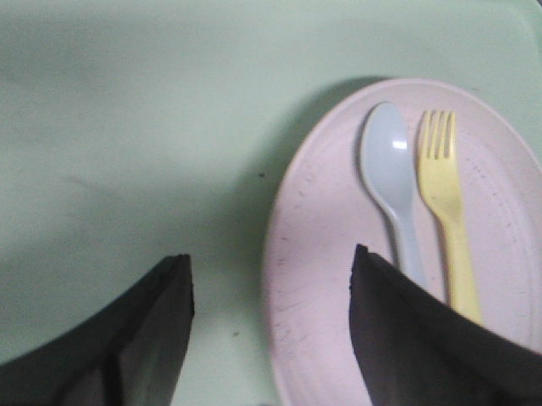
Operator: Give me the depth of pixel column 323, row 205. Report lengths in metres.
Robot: Its depth is about 0.186 m.
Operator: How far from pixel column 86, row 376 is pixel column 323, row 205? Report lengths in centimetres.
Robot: Estimated: 13.4 cm.
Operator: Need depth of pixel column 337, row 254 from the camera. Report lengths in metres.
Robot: I'd estimate 0.190 m.
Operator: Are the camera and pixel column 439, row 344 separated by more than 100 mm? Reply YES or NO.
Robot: NO
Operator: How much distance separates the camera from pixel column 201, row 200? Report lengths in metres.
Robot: I'd say 0.170 m.
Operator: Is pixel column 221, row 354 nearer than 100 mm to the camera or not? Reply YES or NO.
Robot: NO
